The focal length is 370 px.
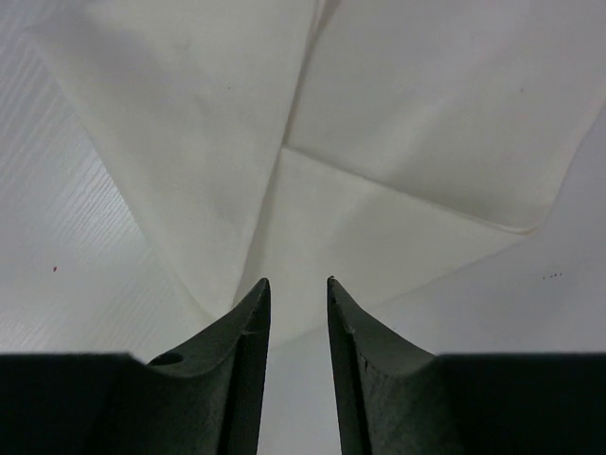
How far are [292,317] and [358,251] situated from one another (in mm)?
66

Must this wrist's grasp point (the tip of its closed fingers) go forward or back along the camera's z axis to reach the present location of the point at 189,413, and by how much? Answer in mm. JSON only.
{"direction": "back", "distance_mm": 100}

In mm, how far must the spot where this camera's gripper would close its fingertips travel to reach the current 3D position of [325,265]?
106

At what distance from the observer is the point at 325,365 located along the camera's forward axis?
27.2cm

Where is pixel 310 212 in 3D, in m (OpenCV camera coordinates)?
(0.006, -0.010, 0.244)

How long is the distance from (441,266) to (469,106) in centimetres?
10.7

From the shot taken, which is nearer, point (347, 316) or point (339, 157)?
point (347, 316)

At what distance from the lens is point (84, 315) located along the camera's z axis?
0.839ft

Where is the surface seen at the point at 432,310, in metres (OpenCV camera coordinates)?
(0.094, 0.059, 0.265)

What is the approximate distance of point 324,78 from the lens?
0.224 metres

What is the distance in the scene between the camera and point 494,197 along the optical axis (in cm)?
24.6

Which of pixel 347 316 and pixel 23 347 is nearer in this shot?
pixel 347 316

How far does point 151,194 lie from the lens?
9.34 inches

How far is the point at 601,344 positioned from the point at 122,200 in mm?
362

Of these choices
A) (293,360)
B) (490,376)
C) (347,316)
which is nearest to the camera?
(490,376)

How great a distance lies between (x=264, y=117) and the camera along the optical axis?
0.228 meters

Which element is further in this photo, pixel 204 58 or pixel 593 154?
pixel 593 154

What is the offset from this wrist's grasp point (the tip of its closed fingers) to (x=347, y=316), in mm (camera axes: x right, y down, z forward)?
(15, 4, -46)

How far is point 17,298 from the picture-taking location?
251 millimetres

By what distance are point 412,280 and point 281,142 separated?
5.10 inches

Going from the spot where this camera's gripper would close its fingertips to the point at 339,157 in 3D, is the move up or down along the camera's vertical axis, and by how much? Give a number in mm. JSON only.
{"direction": "up", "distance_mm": 66}

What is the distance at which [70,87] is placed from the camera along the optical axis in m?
0.220

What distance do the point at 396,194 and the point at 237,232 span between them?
0.353 ft

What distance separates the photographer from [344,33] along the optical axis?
0.718ft

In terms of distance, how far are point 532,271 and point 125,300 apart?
0.287 metres

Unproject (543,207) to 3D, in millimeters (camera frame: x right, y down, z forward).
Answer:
(165, -14, 249)

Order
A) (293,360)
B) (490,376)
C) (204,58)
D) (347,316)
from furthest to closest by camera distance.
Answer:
(293,360)
(204,58)
(347,316)
(490,376)
